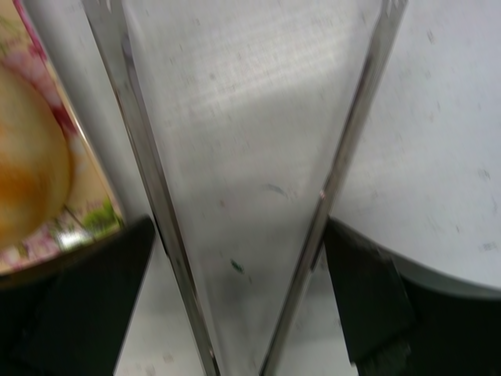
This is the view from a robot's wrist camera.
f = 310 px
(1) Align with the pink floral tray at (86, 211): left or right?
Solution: Left.
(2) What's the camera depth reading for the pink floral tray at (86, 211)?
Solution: 15.2 centimeters.
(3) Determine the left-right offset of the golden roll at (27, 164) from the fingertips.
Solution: 7.7 centimeters left.
